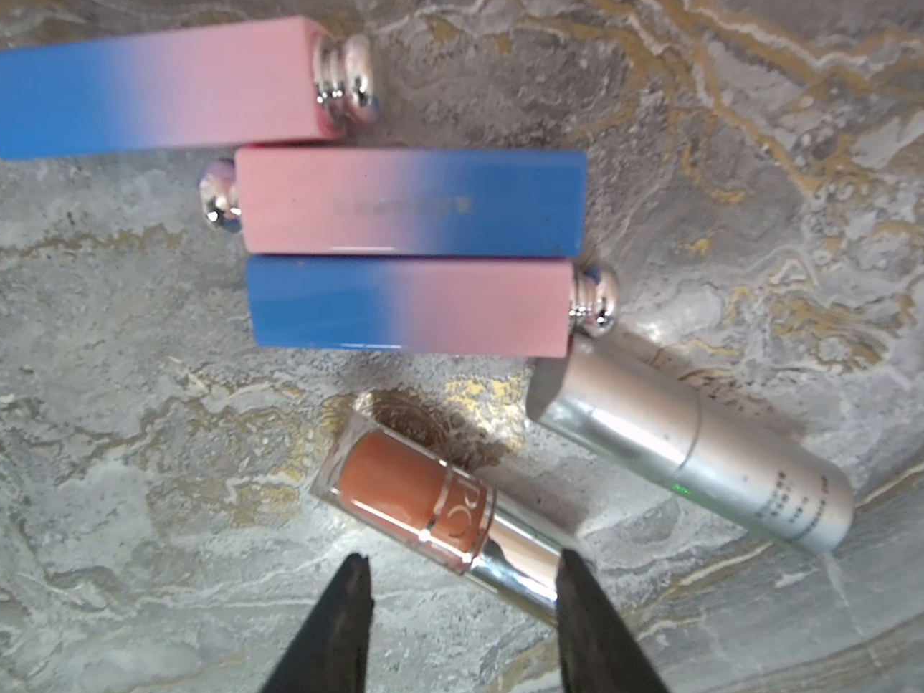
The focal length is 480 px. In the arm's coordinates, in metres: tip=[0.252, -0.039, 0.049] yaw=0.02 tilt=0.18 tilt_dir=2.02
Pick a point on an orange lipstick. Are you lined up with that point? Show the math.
Orange lipstick: at (408, 492)
Where the gripper would land: (478, 485)
Offset right in the image ~ -0.016 m
Offset up in the image ~ 0.001 m
Image right, in the arm's axes = (cos(yaw), sin(yaw)) = (cos(0.02), sin(0.02)) = (1.000, 0.020)
Image up, in the arm's axes = (-sin(yaw), cos(yaw)) = (-0.020, 1.000)
Move = offset right * image right + offset up * image up = -0.016 * (1.000, 0.020) + 0.001 * (-0.020, 1.000) = (-0.016, 0.001) m
Target = tip + move = (0.252, -0.039) + (-0.016, 0.001) = (0.236, -0.038) m
Distance to move = sqrt((-0.016)**2 + 0.001**2) = 0.016 m
Lined up (within 0.02 m)? 0.016 < 0.02, so yes
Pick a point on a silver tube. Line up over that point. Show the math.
Silver tube: at (699, 449)
Where the gripper would land: (478, 485)
Offset right in the image ~ 0.049 m
Offset up in the image ~ 0.018 m
Image right, in the arm's axes = (cos(yaw), sin(yaw)) = (cos(0.02), sin(0.02)) = (1.000, 0.020)
Image up, in the arm's axes = (-sin(yaw), cos(yaw)) = (-0.020, 1.000)
Move = offset right * image right + offset up * image up = 0.049 * (1.000, 0.020) + 0.018 * (-0.020, 1.000) = (0.049, 0.019) m
Target = tip + move = (0.252, -0.039) + (0.049, 0.019) = (0.301, -0.020) m
Distance to move = sqrt(0.049**2 + 0.019**2) = 0.053 m
Lined up already (within 0.02 m)? 0.053 >= 0.02, so no
